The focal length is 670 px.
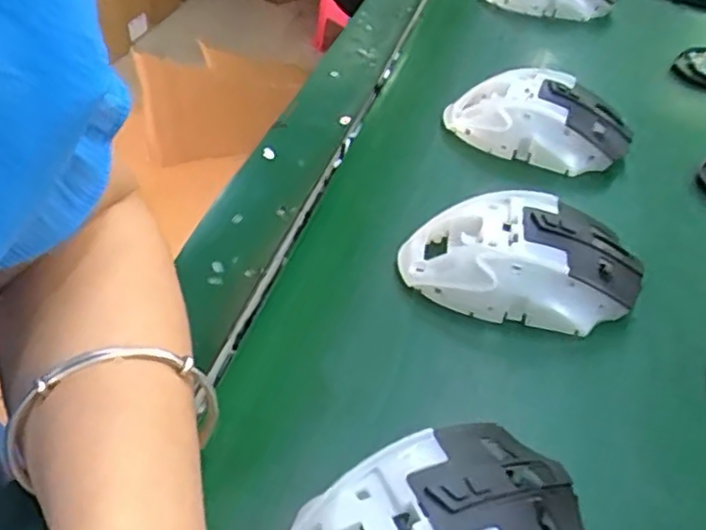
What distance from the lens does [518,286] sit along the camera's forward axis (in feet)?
1.027

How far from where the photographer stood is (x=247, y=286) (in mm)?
332

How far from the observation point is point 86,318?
0.818 ft

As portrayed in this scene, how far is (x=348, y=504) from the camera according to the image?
0.223 m

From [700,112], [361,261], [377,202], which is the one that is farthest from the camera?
[700,112]

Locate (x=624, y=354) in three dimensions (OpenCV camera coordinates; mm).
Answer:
(126, 42, 312)

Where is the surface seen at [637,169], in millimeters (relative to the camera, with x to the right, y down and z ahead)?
(178, -59, 419)

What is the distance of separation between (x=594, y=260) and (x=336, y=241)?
0.136 m

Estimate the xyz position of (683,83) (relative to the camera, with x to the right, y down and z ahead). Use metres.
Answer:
(0.252, -0.138, 0.511)

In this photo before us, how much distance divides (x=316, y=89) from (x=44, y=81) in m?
0.314

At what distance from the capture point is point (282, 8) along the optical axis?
201.8 cm

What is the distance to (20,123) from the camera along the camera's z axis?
18.1cm

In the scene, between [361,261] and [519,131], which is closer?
[361,261]

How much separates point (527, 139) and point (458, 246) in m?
0.116

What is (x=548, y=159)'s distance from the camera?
16.19 inches

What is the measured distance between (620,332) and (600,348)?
1.4 centimetres

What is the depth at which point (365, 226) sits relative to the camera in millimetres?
381

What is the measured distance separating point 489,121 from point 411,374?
188mm

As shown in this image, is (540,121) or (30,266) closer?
(30,266)

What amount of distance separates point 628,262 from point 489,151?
5.14 inches

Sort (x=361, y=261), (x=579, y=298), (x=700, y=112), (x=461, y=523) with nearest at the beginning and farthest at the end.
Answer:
(x=461, y=523), (x=579, y=298), (x=361, y=261), (x=700, y=112)

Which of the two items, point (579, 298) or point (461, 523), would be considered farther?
point (579, 298)

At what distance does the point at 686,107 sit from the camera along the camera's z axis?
47.9 cm
